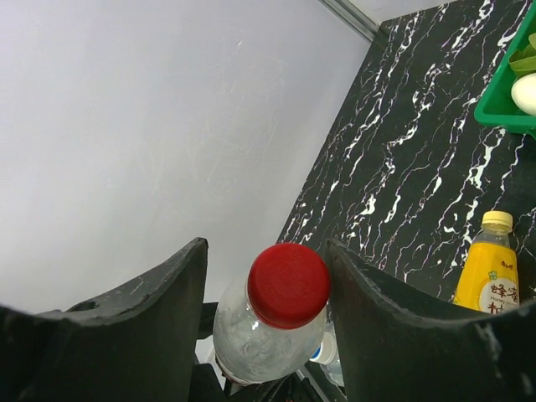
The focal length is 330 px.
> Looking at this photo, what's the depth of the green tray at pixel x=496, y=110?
0.419 m
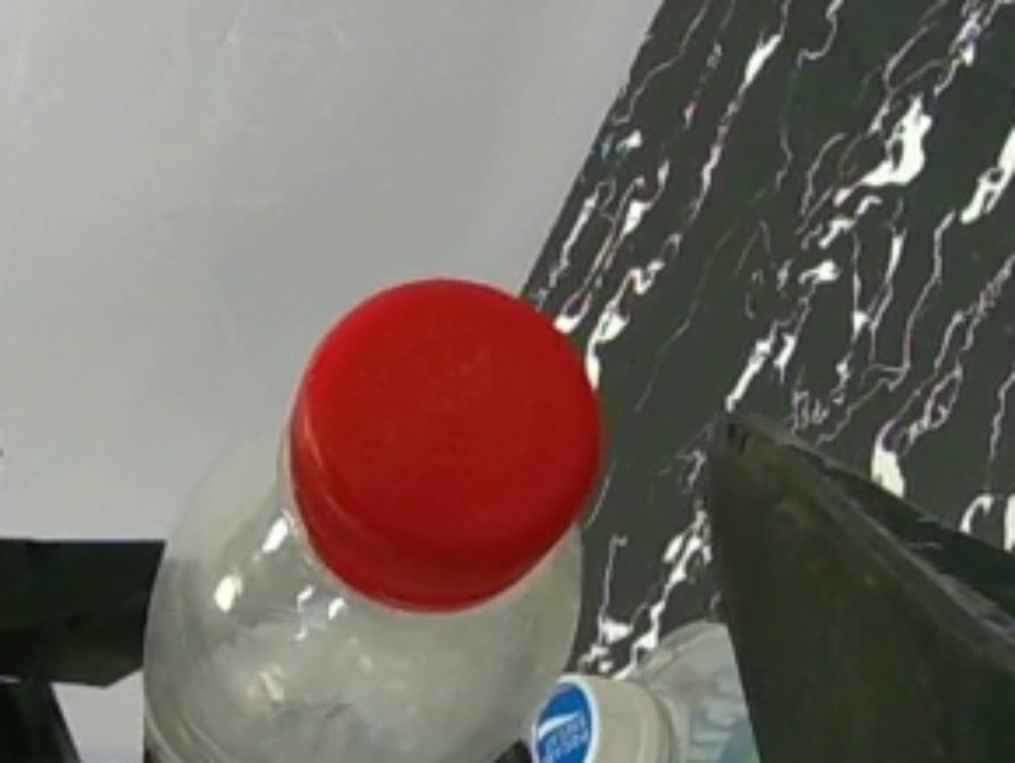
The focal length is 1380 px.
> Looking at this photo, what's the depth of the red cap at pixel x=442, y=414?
0.136 m
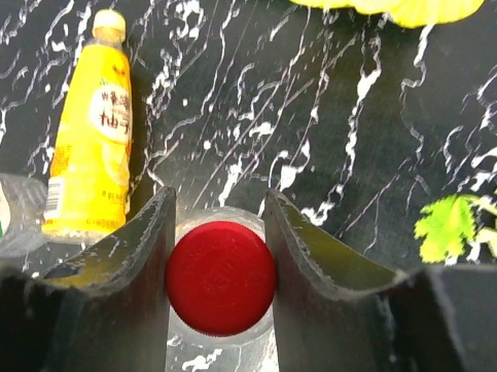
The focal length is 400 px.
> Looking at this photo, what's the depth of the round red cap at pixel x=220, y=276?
0.111 m
